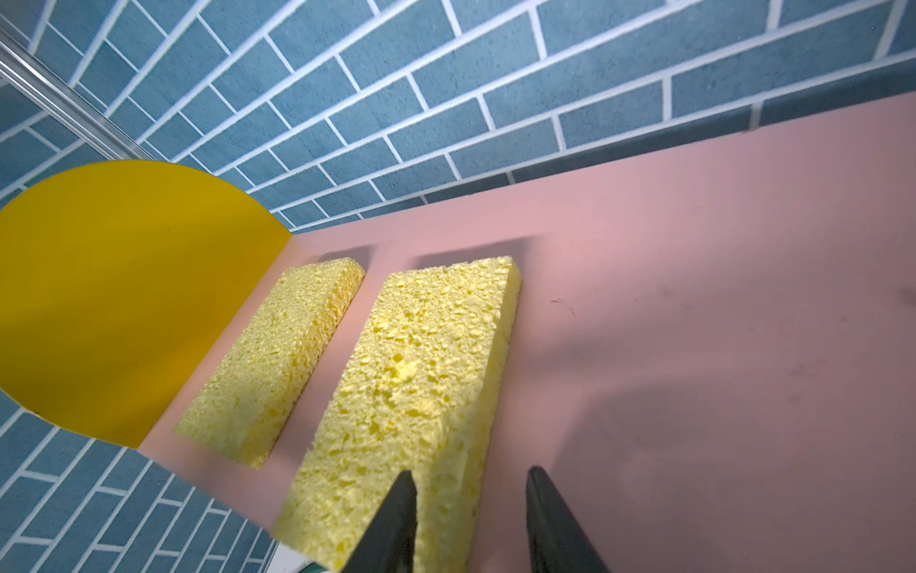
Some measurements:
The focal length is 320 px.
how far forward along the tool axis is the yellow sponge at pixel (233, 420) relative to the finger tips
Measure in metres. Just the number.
0.066
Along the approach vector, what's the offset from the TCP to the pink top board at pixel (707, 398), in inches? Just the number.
0.5
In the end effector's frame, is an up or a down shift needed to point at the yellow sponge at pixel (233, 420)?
down
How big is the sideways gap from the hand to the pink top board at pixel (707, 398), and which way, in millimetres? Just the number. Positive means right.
+75
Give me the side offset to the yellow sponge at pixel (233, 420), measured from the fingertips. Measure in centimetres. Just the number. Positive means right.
-12.3
